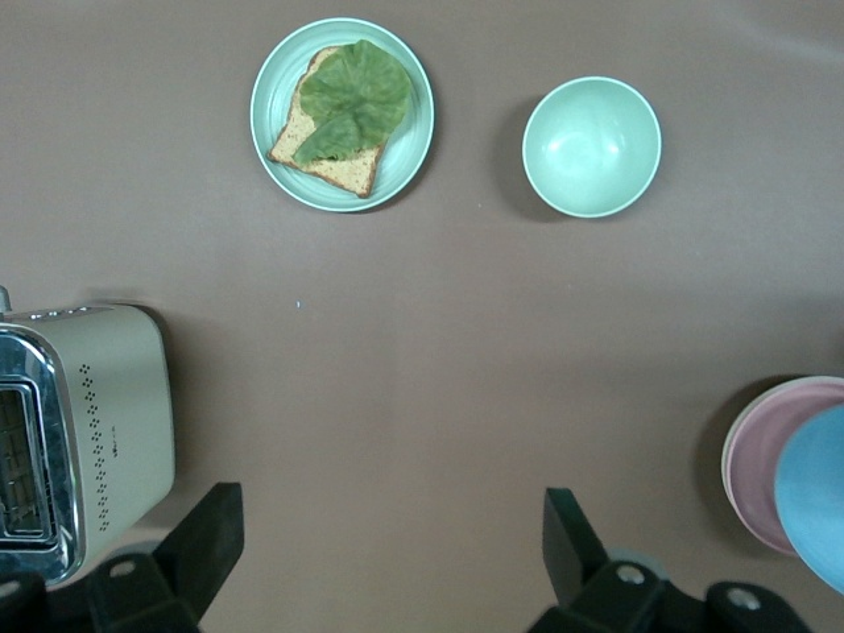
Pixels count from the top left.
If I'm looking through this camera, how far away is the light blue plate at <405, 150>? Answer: I'd estimate 553 mm.
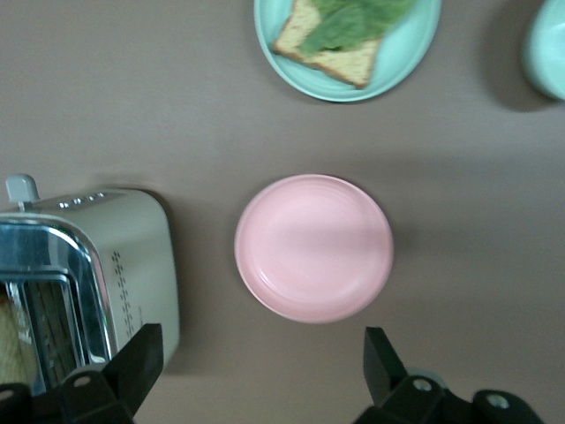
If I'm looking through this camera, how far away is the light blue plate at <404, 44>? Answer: I'd estimate 387 mm.
